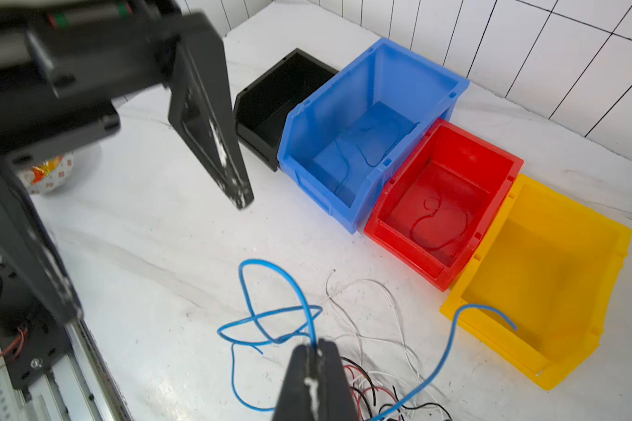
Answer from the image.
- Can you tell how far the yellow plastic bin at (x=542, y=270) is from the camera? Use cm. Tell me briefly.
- The yellow plastic bin at (x=542, y=270) sits 39.9cm from the camera.
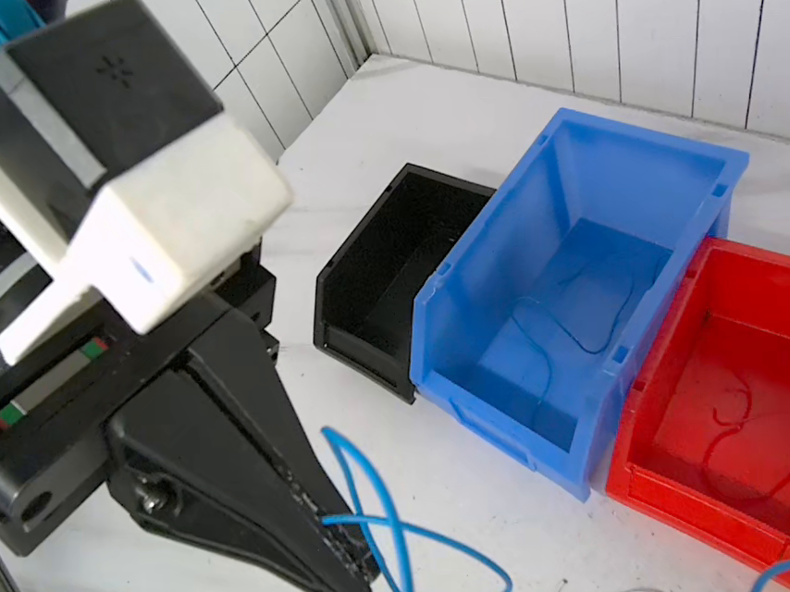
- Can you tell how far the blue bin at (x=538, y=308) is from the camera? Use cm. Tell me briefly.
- The blue bin at (x=538, y=308) sits 54.8cm from the camera.
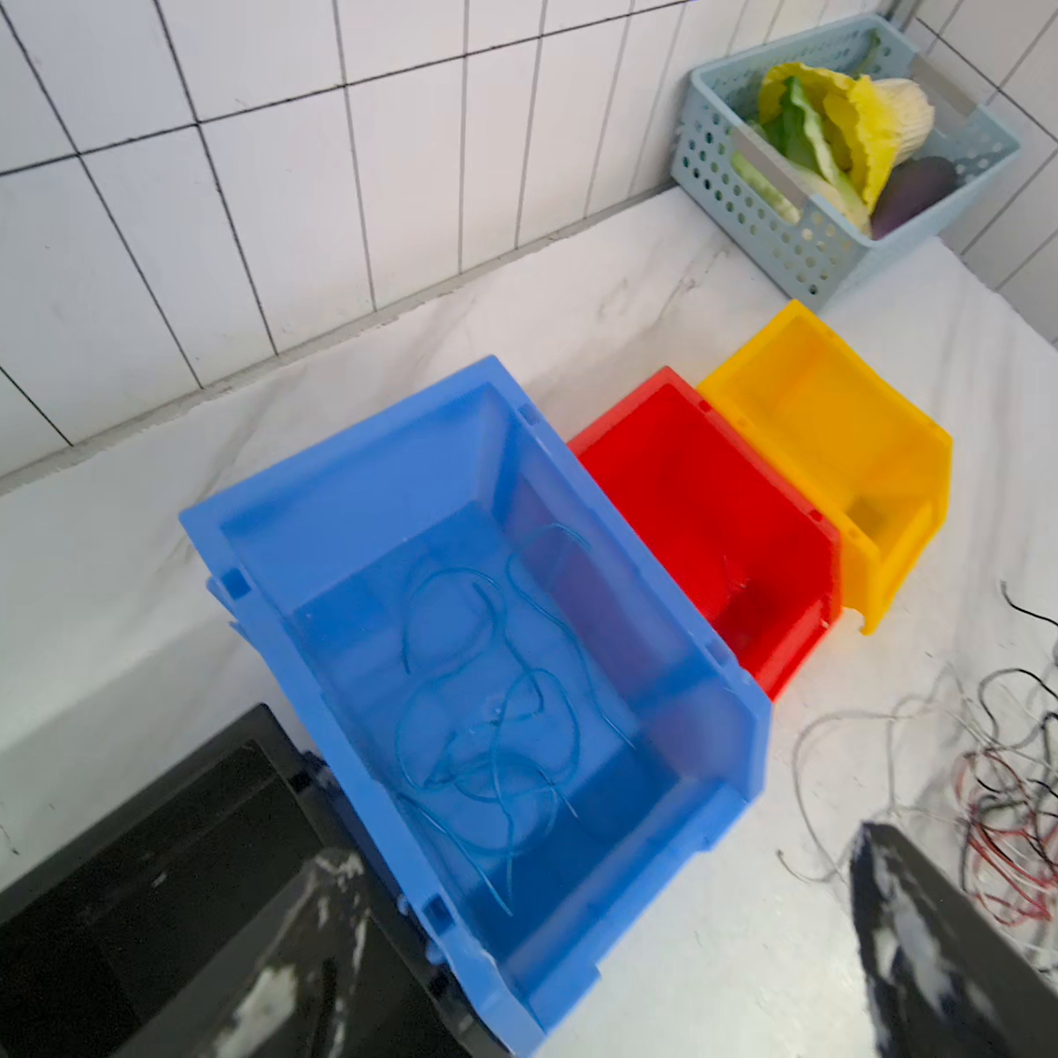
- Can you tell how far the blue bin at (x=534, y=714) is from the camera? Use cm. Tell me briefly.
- The blue bin at (x=534, y=714) sits 33.4cm from the camera.
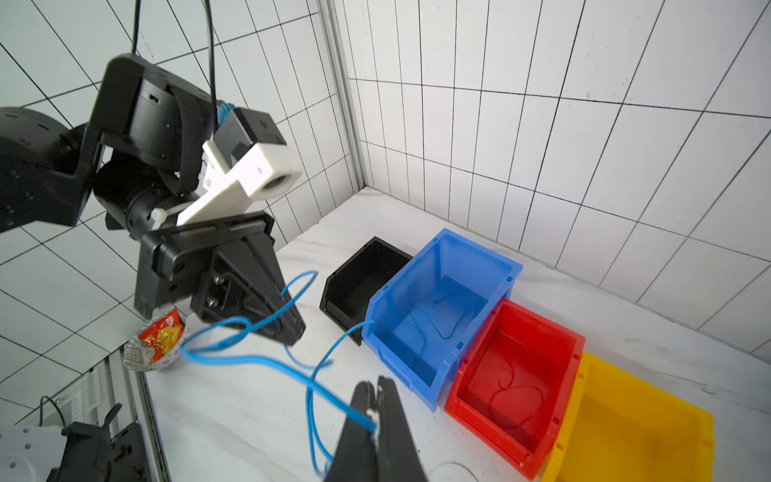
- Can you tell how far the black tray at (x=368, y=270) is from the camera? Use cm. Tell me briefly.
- The black tray at (x=368, y=270) sits 60.6cm from the camera.
